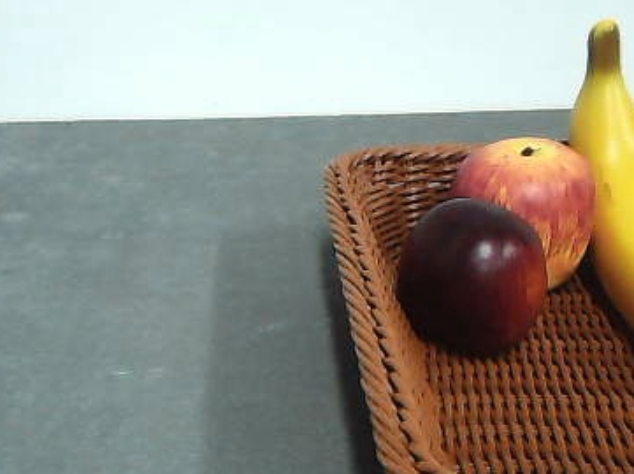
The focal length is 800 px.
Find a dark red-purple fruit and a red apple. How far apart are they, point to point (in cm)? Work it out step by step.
Dark red-purple fruit: at (471, 285), depth ~ 32.5 cm
Red apple: at (534, 176), depth ~ 36.1 cm
Offset across the image ~ 6.5 cm
Depth offset = 36.1 - 32.5 = 3.6 cm
Distance = sqrt(offset across the image**2 + depth offset**2) = sqrt(6.5**2 + 3.6**2) = 7.4 cm
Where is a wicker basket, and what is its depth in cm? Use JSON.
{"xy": [573, 473], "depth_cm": 29.0}
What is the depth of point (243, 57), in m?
0.670
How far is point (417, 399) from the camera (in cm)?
26.5
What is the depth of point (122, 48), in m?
0.666
